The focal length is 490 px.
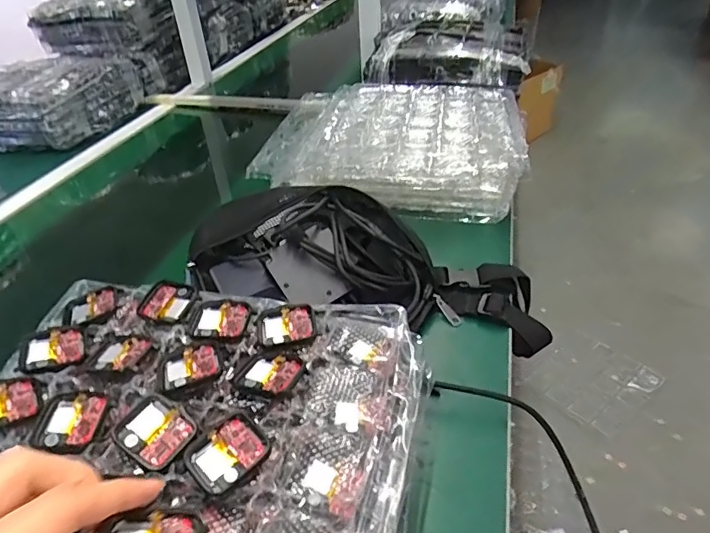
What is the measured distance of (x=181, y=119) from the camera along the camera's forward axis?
1251mm

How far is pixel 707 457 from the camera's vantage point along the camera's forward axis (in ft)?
3.67

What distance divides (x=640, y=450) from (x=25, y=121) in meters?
1.45

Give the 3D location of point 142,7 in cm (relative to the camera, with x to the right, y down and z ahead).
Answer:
(-48.5, -58.9, 112.4)

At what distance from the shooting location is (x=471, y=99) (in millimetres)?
815

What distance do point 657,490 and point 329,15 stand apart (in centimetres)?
214.1

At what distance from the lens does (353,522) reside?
271 millimetres

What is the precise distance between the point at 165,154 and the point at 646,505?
1383 millimetres

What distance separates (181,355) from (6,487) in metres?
0.16

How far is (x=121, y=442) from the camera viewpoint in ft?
0.97

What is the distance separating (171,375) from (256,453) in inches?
3.45

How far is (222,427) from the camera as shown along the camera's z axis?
0.30 metres

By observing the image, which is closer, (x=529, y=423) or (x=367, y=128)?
(x=367, y=128)

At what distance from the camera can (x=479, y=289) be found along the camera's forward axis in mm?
553

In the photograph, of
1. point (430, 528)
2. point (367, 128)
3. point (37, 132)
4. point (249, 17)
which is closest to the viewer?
point (430, 528)

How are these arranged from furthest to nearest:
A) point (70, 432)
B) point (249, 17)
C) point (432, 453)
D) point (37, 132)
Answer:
point (249, 17)
point (37, 132)
point (432, 453)
point (70, 432)

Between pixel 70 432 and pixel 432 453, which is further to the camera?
pixel 432 453

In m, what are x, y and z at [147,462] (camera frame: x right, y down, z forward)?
(-0.121, 0.114, 0.288)

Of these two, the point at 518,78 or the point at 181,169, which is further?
the point at 181,169

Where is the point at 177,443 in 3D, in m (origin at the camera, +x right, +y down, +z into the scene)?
(-0.107, 0.107, 0.297)

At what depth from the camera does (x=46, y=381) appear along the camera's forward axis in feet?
1.11

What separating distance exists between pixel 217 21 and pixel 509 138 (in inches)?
42.36

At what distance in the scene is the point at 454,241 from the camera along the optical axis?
26.45 inches
